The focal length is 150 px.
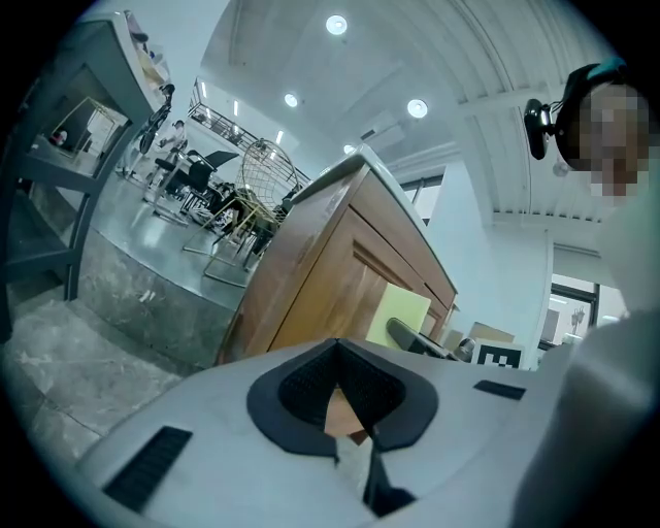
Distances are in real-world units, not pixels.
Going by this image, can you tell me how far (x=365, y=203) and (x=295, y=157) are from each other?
650.9 cm

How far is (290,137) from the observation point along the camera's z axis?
4.749 metres

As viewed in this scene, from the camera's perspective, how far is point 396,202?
249mm

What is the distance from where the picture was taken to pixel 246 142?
445.2 cm

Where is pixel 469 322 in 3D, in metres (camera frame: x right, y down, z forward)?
(1.941, 0.851, 1.720)

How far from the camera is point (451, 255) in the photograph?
7.869 feet

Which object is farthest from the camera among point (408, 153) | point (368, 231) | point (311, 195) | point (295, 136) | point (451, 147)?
point (295, 136)

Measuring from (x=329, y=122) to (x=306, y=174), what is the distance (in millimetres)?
2148

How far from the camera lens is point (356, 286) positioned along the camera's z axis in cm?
24.3

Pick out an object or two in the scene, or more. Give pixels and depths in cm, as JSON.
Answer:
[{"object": "yellow cloth", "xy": [405, 309], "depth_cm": 22.7}, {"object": "wooden cabinet", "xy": [308, 273], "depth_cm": 19.6}]

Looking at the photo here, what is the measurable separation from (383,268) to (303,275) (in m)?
0.142

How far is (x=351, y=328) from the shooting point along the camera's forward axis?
251 millimetres

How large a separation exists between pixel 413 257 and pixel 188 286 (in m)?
0.675

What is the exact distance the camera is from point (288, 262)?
242 millimetres

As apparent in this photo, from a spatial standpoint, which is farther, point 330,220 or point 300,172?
point 300,172

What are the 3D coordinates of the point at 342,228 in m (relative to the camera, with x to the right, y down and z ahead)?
(0.013, -0.047, 0.209)

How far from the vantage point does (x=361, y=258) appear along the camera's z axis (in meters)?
0.237

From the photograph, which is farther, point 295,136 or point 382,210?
point 295,136
